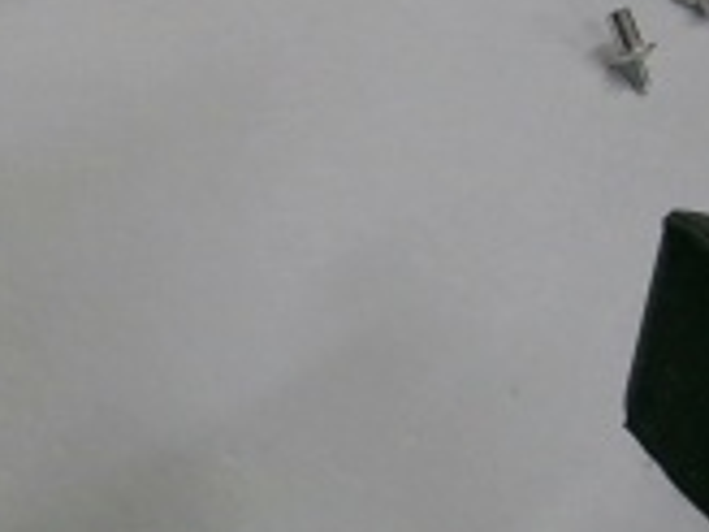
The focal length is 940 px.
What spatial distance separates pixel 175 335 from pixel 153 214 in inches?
0.99

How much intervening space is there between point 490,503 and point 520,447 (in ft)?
0.04

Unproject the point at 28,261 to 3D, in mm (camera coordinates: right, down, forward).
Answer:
(-57, -1, 158)

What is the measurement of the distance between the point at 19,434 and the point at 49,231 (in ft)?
0.13

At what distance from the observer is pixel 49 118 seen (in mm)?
175

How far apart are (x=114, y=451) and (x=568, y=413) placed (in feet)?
0.25

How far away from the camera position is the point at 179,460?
5.69 inches

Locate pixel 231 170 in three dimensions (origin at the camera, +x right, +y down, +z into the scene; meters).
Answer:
(-0.024, -0.018, 0.178)

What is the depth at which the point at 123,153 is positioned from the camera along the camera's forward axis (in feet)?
0.57

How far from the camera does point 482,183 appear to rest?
7.41 inches

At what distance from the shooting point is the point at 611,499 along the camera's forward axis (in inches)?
6.22

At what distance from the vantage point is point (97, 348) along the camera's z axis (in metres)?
0.15

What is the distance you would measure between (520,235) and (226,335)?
60 mm

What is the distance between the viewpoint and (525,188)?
0.624 feet

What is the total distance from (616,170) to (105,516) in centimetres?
12.1

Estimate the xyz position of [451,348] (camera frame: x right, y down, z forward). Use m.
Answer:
(0.016, 0.014, 0.167)

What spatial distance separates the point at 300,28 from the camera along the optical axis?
201mm

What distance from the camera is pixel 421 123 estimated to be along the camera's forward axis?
0.636ft
